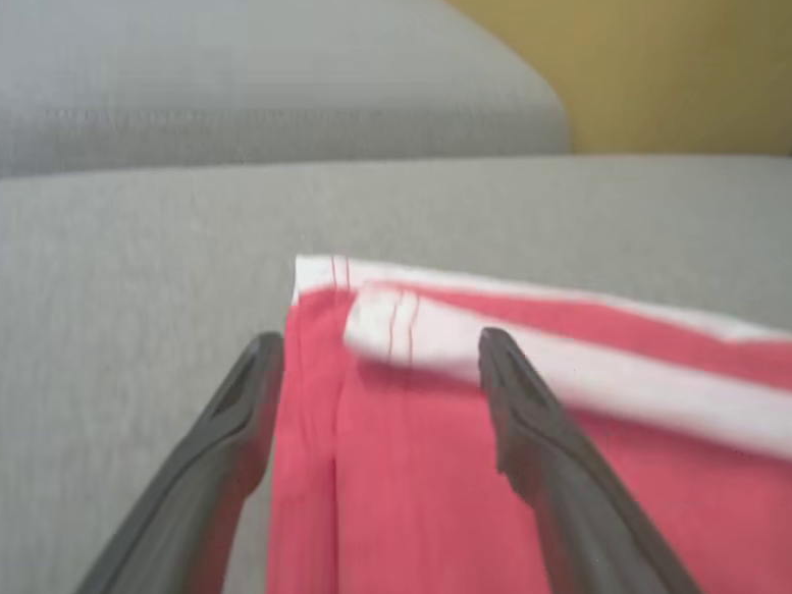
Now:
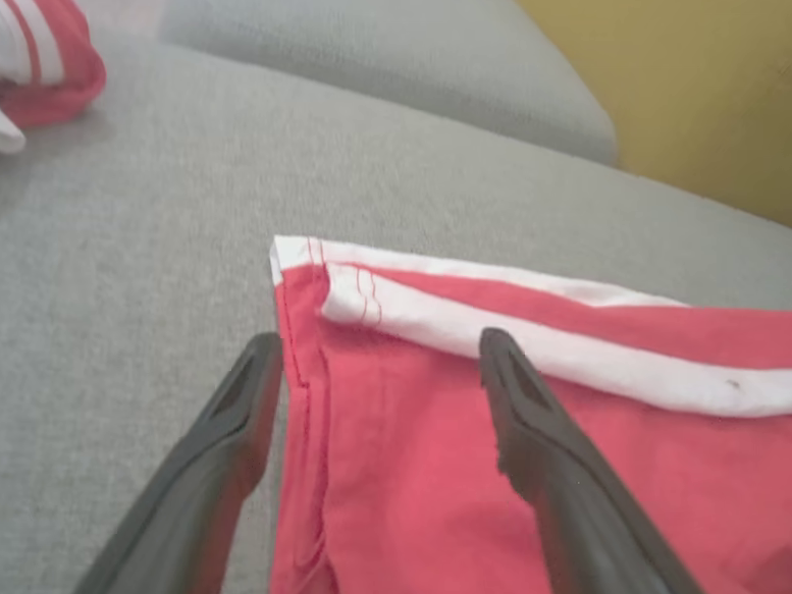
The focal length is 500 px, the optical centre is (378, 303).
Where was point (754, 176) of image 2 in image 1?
[729, 111]
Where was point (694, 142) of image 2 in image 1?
[652, 89]
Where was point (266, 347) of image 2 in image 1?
on the gripper
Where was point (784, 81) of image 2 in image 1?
out of view
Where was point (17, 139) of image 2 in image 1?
out of view
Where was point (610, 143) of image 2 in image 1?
[555, 115]
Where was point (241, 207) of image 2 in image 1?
out of view
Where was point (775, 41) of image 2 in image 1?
out of view
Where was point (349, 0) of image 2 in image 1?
[192, 30]
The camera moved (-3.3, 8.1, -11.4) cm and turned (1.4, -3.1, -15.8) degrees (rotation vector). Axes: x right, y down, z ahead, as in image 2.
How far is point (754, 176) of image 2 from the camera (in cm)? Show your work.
In image 1: (729, 111)
Lens distortion: too large to triangulate
Depth: about 61.3 cm
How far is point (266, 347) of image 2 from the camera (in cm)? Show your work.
In image 1: it moves with the camera, so can't triangulate
Depth: about 9.8 cm
